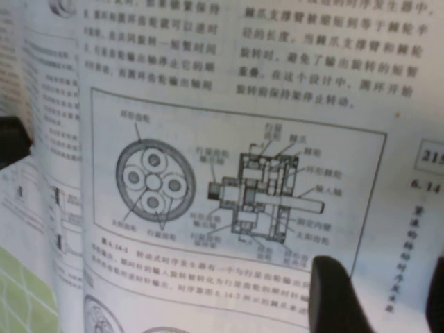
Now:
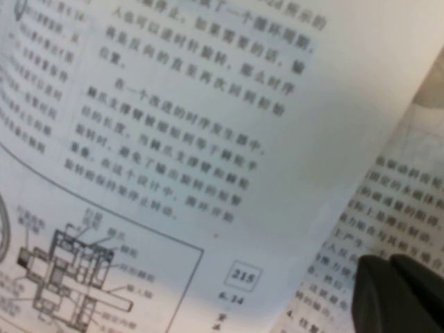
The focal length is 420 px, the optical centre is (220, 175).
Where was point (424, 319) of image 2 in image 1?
on the gripper
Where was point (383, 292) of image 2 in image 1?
on the gripper
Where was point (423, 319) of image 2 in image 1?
on the gripper
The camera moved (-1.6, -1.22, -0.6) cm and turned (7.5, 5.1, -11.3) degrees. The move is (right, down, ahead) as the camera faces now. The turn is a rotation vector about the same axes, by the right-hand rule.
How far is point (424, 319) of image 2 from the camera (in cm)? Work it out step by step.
Match in image 1: it moves with the camera, so can't triangulate
Depth ≈ 8.6 cm
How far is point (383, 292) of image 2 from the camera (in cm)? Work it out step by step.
Match in image 1: it moves with the camera, so can't triangulate
Depth ≈ 9.6 cm
